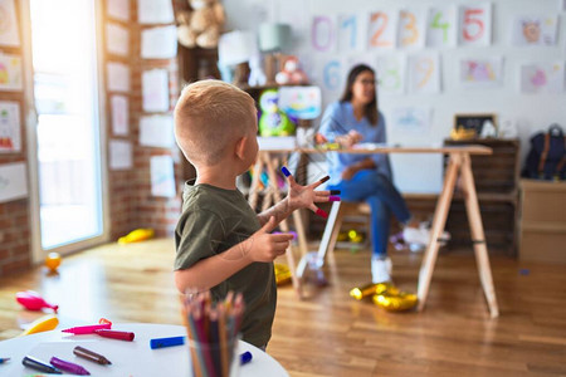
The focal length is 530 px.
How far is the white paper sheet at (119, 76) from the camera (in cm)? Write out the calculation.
Opposite edges: (118, 62), (118, 91)
Real span ≈ 20.9 cm
Apparent span = 91 - 62 = 29 px
Distance from the camera = focal length · real span / apparent span = 530 · 20.9 / 29 = 382.0 cm
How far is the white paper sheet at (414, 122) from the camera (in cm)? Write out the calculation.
Opposite edges: (392, 120), (432, 120)
Real span ≈ 28.8 cm
Apparent span = 432 - 392 = 40 px
Distance from the camera = focal length · real span / apparent span = 530 · 28.8 / 40 = 381.6 cm
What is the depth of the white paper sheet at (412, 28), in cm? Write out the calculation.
Opposite edges: (410, 9), (410, 48)
Real span ≈ 27.6 cm
Apparent span = 48 - 9 = 39 px
Distance from the camera = focal length · real span / apparent span = 530 · 27.6 / 39 = 375.1 cm
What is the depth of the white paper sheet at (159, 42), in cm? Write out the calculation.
Opposite edges: (140, 42), (177, 42)
Real span ≈ 27.3 cm
Apparent span = 177 - 140 = 37 px
Distance from the camera = focal length · real span / apparent span = 530 · 27.3 / 37 = 391.1 cm
